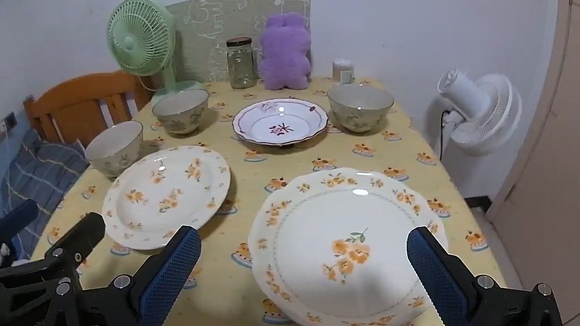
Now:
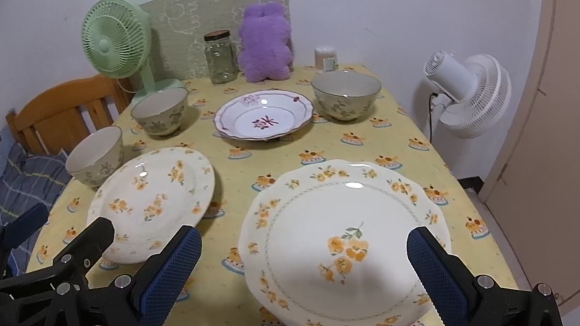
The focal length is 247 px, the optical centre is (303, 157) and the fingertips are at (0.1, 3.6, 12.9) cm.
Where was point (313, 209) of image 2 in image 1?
[321, 213]
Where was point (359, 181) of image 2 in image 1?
[366, 189]
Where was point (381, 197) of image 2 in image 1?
[385, 206]
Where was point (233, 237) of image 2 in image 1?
[244, 232]
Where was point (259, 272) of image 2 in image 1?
[265, 266]
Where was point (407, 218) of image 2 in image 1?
[409, 227]
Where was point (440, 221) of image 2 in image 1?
[440, 231]
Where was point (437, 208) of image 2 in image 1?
[439, 219]
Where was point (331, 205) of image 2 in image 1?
[338, 210]
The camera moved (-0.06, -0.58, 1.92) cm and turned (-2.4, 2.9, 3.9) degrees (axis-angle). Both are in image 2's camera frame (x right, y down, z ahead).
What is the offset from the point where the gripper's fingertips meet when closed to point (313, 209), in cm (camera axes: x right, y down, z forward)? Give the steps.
Same point in image 1: (321, 213)
Lens distortion: small
Corrected for the turn = (321, 213) rotated by (2.4, -2.9, -3.9) degrees = (312, 201)
Disparity in y = 201 - 209 = -8 px, too small to triangulate
Estimated depth: about 28.1 cm
Right of the camera = (x - centre x) * depth / focal length = (313 - 303) * 28.1 / 247 = 1.1 cm
Down from the camera = (y - centre y) * depth / focal length = (209 - 157) * 28.1 / 247 = 5.9 cm
Offset = (right, down, depth) - fingertips = (1.1, 5.9, 28.1) - (0.1, 3.6, 12.9) = (1.0, 2.3, 15.2) cm
Between the fingers? no
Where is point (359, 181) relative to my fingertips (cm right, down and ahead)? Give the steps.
Same point in image 1: (366, 189)
Lens distortion: small
Corrected for the turn = (366, 189) rotated by (2.4, -2.9, -3.9) degrees = (354, 174)
Disparity in y = 174 - 181 = -7 px, too small to triangulate
Estimated depth: about 30.0 cm
Right of the camera = (x - centre x) * depth / focal length = (359 - 303) * 30.0 / 247 = 6.8 cm
Down from the camera = (y - centre y) * depth / focal length = (181 - 157) * 30.0 / 247 = 2.9 cm
Offset = (right, down, depth) - fingertips = (6.8, 2.9, 30.0) - (0.1, 3.6, 12.9) = (6.7, -0.7, 17.1) cm
Between the fingers? no
